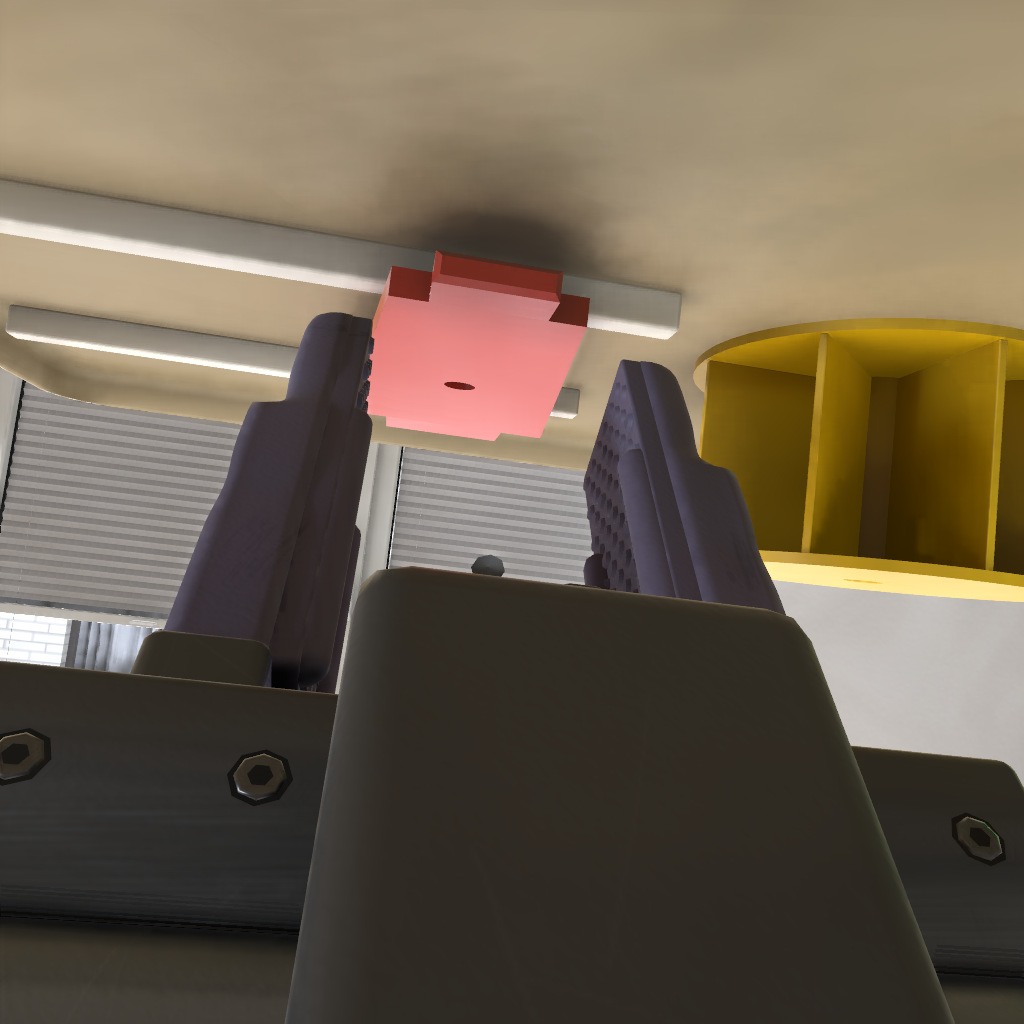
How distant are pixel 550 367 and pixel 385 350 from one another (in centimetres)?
4.0

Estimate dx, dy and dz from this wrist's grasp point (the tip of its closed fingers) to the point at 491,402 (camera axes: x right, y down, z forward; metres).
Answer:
(-0.001, -0.013, 0.098)

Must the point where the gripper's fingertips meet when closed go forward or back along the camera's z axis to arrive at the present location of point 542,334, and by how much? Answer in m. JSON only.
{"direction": "forward", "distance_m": 0.025}

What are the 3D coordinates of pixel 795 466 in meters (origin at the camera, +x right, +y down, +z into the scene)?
(0.076, -0.012, 0.231)

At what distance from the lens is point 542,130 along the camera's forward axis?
13.1 cm

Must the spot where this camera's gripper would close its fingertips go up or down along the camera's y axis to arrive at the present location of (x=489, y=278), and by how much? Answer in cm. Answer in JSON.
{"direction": "up", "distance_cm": 2.3}

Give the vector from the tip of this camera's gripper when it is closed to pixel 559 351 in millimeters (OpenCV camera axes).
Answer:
(15, -16, 37)

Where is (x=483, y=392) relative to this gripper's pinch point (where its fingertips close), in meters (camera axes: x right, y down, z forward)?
(-0.003, -0.014, 0.086)

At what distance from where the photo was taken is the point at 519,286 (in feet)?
0.523

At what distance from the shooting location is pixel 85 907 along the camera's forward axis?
58 millimetres

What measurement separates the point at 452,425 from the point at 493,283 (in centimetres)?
14.2

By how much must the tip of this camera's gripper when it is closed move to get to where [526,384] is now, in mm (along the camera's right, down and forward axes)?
(9, -14, 71)

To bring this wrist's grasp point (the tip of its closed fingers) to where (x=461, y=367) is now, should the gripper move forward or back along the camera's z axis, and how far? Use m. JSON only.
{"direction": "forward", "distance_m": 0.061}

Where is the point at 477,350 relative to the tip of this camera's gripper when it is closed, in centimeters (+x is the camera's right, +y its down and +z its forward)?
(-0.3, -1.8, 4.4)

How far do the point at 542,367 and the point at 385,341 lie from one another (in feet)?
0.124

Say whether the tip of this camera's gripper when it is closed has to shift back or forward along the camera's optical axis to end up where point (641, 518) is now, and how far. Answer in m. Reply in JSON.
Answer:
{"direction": "back", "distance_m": 0.038}

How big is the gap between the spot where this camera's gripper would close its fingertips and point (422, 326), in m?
0.039

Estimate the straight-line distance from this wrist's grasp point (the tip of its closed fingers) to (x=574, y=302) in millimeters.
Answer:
33

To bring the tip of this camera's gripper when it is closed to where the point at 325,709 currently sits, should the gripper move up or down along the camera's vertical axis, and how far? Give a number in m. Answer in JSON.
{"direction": "down", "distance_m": 0.036}

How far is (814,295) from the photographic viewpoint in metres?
0.183
